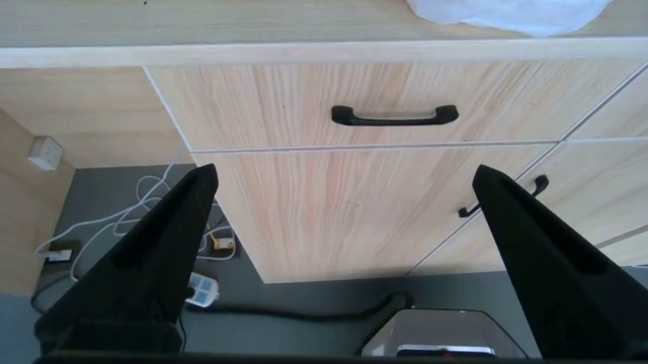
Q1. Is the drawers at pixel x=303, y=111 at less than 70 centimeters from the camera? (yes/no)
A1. Yes

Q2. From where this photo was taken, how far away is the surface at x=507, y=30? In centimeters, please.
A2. It's 27.1 centimeters away.

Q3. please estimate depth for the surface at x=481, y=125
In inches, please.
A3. It's about 14.8 inches away.

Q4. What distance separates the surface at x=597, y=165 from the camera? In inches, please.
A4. It's 18.8 inches away.

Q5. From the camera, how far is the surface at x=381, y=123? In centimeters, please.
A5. The surface at x=381, y=123 sits about 33.0 centimeters away.

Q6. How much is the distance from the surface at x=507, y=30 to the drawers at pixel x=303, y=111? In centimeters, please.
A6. roughly 18.5 centimeters

